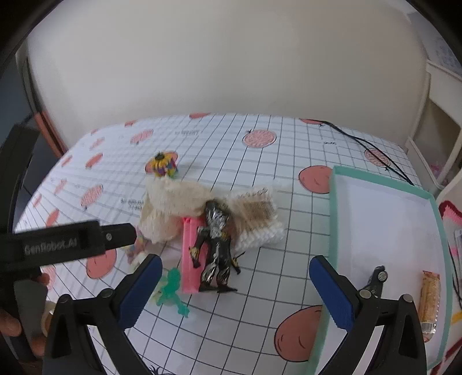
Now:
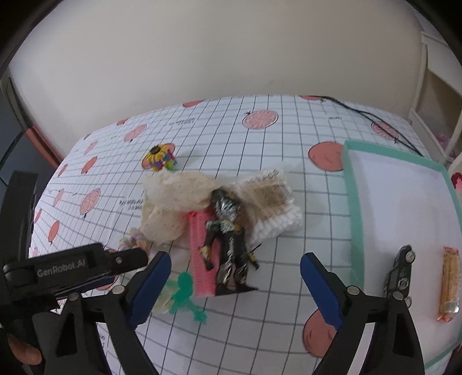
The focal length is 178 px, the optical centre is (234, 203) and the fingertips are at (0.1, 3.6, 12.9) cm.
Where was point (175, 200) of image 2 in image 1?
[173, 205]
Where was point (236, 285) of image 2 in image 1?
[218, 285]
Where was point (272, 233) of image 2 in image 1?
[254, 243]
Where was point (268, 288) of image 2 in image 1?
[247, 292]
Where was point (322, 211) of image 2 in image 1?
[304, 229]
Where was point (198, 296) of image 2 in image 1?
[184, 291]
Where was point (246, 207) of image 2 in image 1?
[234, 219]
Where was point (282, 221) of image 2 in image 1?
[265, 234]
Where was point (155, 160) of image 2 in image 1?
[158, 167]
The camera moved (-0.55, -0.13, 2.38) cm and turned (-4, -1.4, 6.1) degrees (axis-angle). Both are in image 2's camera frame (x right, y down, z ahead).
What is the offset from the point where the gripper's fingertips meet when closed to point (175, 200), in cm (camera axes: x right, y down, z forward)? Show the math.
Match in image 1: (173, 205)
Lens distortion: small
With the camera's turn undone = (173, 205) rotated by (4, 1.4, -6.1) degrees = (178, 199)
Disparity in x = 178 - 175 = 3 px, too small to triangulate
Estimated depth ≈ 16.2 cm
Right of the camera = (x - centre x) · depth / focal length = (175 - 234) · 16.2 / 178 = -5.4 cm
Down from the camera = (y - centre y) · depth / focal length = (200 - 203) · 16.2 / 178 = -0.3 cm
From the fingertips = (right, down, depth) - fingertips = (-5.4, -0.3, 16.2) - (0.1, 3.6, 12.9) = (-5.5, -3.9, 3.3) cm
Would closing now pinch that exact spot? no
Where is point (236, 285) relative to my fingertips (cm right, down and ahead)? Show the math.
Match in image 1: (218, 285)
Lens distortion: too large to triangulate
Estimated depth ≈ 14.4 cm
Right of the camera ≈ 0.2 cm
Down from the camera ≈ 7.1 cm
From the fingertips = (right, down, depth) - fingertips = (0.2, 7.1, 14.4) - (0.1, 3.6, 12.9) = (0.1, 3.5, 1.5) cm
Would closing now pinch that exact spot? no
